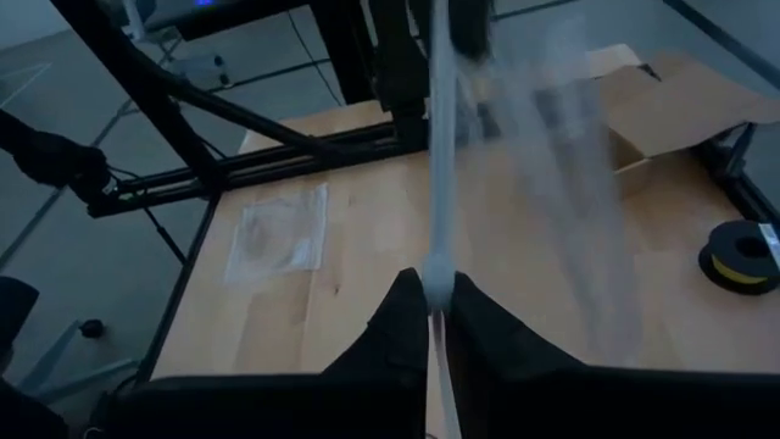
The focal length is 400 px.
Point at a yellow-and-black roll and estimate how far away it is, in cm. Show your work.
Location: (737, 264)
Opposite edges: (720, 226), (752, 294)
Span in pixels = sqrt((752 - 720)^2 + (294 - 226)^2) = 75 px
Physical span: about 7.1 cm
Depth = focal length * physical span / span in pixels = 400 * 7.1 / 75 = 37.9 cm
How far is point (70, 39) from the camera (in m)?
4.18
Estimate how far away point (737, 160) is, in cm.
44.8
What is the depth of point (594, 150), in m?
0.53
